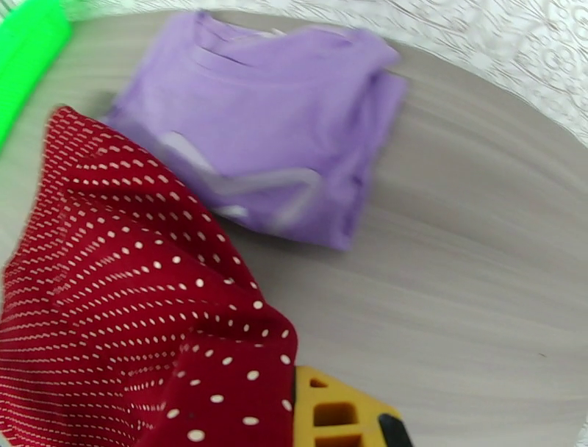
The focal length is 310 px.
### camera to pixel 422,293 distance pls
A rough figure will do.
22 centimeters

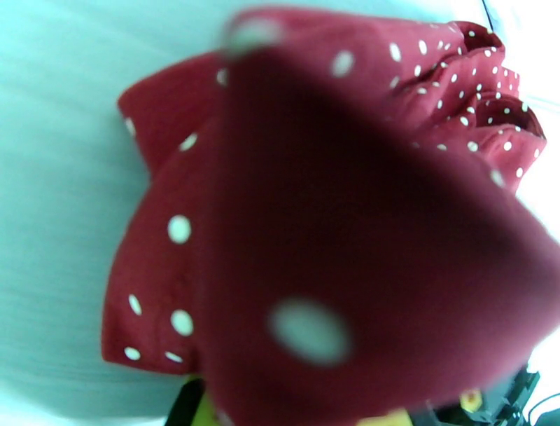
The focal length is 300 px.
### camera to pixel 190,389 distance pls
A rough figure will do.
5 centimeters

